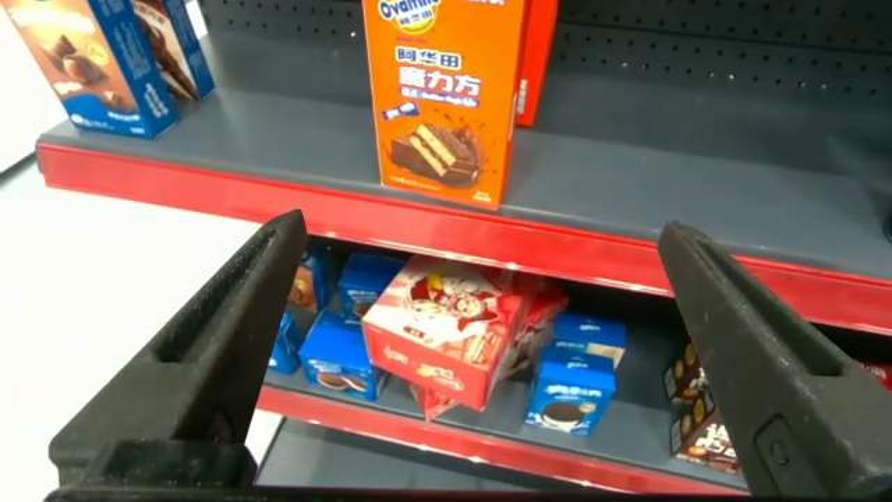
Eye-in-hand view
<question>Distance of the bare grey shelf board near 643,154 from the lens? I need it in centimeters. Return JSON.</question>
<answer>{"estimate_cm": 42.9}</answer>
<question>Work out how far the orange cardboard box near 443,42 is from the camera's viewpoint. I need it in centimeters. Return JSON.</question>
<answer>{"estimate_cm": 27.5}</answer>
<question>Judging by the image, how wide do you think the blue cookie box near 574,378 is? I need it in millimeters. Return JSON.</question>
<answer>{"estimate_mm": 97}</answer>
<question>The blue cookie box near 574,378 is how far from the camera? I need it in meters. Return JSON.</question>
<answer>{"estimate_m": 0.587}</answer>
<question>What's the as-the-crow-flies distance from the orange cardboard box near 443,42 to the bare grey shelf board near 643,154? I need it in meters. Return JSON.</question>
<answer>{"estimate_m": 0.245}</answer>
